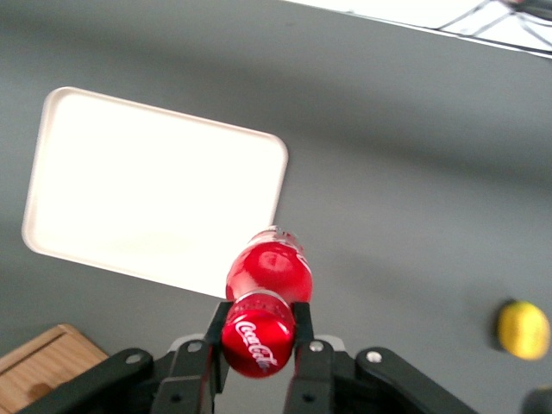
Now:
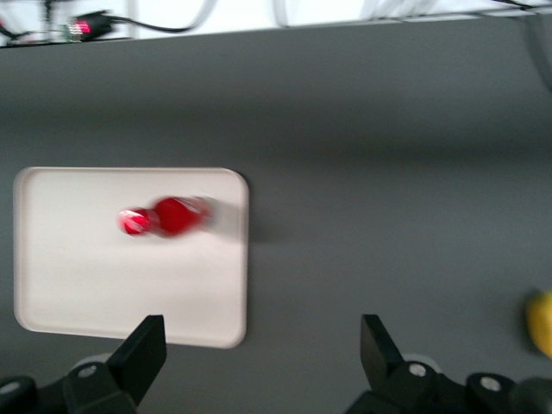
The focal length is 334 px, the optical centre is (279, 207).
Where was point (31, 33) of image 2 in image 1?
out of view
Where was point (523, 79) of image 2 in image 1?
[545, 117]
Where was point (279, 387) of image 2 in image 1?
hidden
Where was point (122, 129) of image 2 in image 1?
[172, 71]
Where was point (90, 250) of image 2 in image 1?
[113, 185]
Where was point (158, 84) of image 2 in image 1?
[219, 36]
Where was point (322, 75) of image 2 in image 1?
[378, 68]
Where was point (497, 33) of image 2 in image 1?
[535, 70]
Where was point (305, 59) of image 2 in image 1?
[366, 50]
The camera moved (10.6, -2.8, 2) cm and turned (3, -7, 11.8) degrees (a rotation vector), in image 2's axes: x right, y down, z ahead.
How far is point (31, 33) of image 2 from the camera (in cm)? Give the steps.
Same point in image 1: out of view, so can't triangulate
Depth by eye ≈ 52.9 cm
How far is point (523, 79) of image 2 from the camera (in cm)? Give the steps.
Same point in image 1: (545, 117)
Lens distortion: small
With the camera's turn undone = (545, 117) rotated by (-3, 7, -11.8) degrees = (587, 65)
Shift in x = 587 − 523 = 64 px
Pixels from centre = 587 − 279 = 308 px
Depth = (focal length × move right − pixels from centre × move ahead) / shift = (334 × 10.6 − 308 × 2) / 64 = (3540.4 − 616) / 64 = 2924.4 / 64 = 45.7 cm
